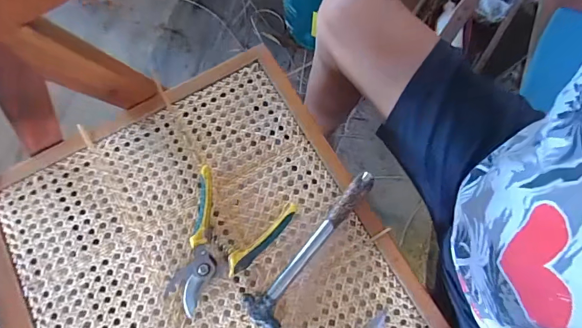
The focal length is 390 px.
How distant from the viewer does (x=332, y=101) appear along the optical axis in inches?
27.74

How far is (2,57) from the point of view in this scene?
15.41 inches

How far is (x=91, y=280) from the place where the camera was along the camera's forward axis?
1.616 feet

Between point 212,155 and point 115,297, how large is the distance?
219 mm

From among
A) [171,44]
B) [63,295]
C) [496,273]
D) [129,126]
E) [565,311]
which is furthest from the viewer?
[171,44]

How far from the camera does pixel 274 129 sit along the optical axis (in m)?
0.563

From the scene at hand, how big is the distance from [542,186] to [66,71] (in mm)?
497

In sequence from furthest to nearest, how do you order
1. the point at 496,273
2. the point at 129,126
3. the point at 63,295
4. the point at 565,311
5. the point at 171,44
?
1. the point at 171,44
2. the point at 129,126
3. the point at 63,295
4. the point at 496,273
5. the point at 565,311

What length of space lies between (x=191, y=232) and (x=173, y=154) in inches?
4.54

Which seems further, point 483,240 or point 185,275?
point 185,275

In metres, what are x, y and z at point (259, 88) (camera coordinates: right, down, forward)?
(-0.047, -0.113, 0.583)

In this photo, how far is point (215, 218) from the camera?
52.0 centimetres

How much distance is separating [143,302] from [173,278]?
4.5 centimetres

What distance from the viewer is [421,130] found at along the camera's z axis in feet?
1.814

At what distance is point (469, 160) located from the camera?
552 millimetres

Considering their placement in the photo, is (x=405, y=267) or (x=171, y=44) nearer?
(x=405, y=267)

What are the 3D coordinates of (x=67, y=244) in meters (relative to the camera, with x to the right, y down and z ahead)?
(-0.294, 0.105, 0.508)

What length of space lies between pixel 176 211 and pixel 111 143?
0.141 metres

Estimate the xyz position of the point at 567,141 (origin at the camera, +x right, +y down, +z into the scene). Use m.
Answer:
(0.224, -0.018, 0.314)

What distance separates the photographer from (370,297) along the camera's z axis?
1.627 feet

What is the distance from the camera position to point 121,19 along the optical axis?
3.767ft

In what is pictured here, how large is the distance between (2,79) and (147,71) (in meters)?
0.738

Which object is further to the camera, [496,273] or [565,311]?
[496,273]
